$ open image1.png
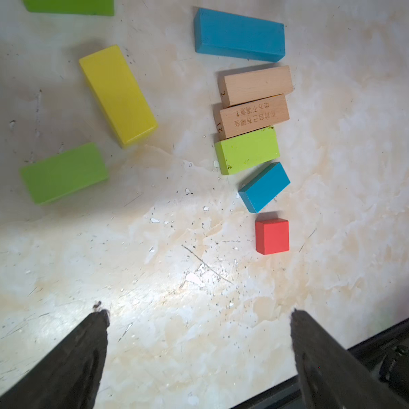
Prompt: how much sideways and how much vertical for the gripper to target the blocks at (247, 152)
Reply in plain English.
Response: To aim the arm at the blocks at (247, 152), jog it 2.0 in right and 1.0 in up.

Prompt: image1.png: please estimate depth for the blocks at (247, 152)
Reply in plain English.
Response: Measured from the camera, the blocks at (247, 152) are 8.5 in away.

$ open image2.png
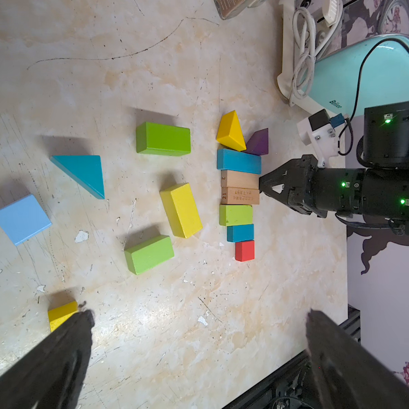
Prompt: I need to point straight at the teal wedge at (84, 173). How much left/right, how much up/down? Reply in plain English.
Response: In the wrist camera view, aligning the jaws with the teal wedge at (84, 173) takes a move of 4.1 in left and 0.3 in up.

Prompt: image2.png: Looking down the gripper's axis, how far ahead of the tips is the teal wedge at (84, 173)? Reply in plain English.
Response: The teal wedge at (84, 173) lies ahead of the gripper tips, along the gripper axis, by 5.5 in.

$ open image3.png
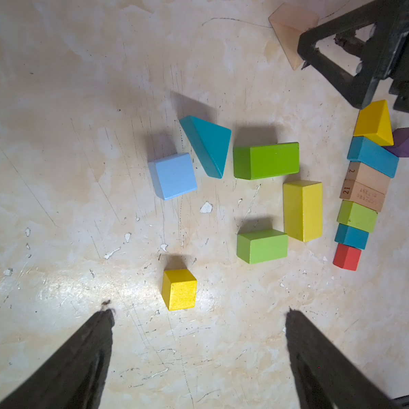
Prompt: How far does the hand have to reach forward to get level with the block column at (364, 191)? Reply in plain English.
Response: The forward offset of the block column at (364, 191) from the gripper's fingertips along the gripper's pointing direction is 8.4 in.

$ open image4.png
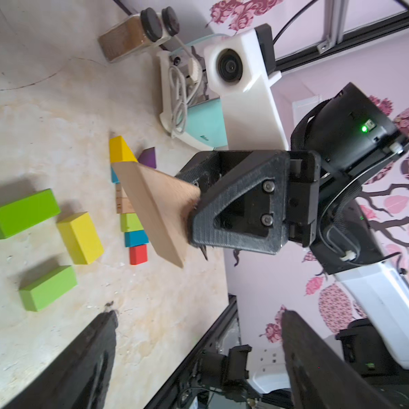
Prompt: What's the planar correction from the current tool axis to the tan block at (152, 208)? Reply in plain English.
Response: In the plane perpendicular to the gripper's axis, the tool must move to align with the tan block at (152, 208) by 0.8 in left and 1.4 in up.

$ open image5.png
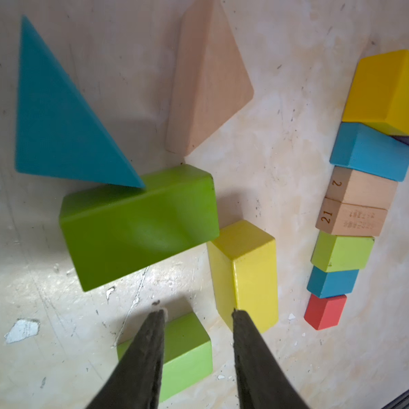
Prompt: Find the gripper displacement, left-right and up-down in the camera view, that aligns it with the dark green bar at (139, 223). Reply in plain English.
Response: Depth aside, aligning with the dark green bar at (139, 223) needs a move of 0.8 in left and 1.5 in up.

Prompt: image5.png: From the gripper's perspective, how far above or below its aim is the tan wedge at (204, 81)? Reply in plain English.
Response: Measured in the wrist cam image, the tan wedge at (204, 81)'s vertical distance from the end effector's aim line is 3.4 in up.

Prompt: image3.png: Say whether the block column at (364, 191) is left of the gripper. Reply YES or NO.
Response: NO

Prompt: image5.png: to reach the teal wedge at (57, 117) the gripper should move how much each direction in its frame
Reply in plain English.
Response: To touch the teal wedge at (57, 117), the robot must shift its gripper 1.7 in left, 3.0 in up and 0.4 in forward.

